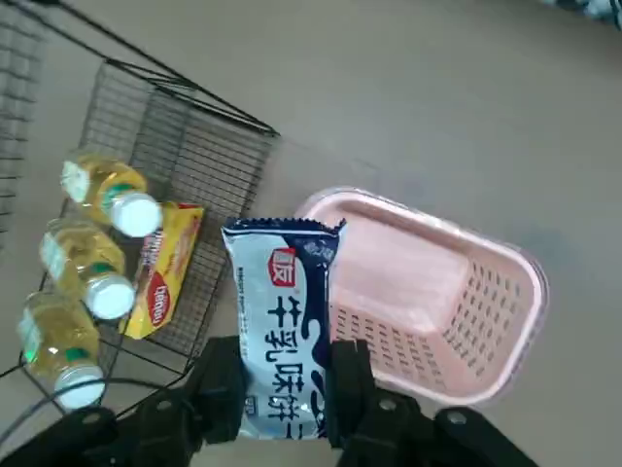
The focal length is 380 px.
[request] What's the length of the vector from the pink basket at pixel (486, 292) to the packet at pixel (281, 311)?
[reply] 46.7 cm
[request] What's the depth of the pink basket at pixel (486, 292) in this frame?
[reply] 51.4 cm
[request] Camera distance of the point at (555, 237)?
[reply] 57.3 cm
[request] What's the camera depth reading for the packet at pixel (281, 311)?
[reply] 12.1 cm
[request] Order the point at (437, 23) and the point at (95, 388) by distance to the camera: which is closest?
[reply] the point at (95, 388)
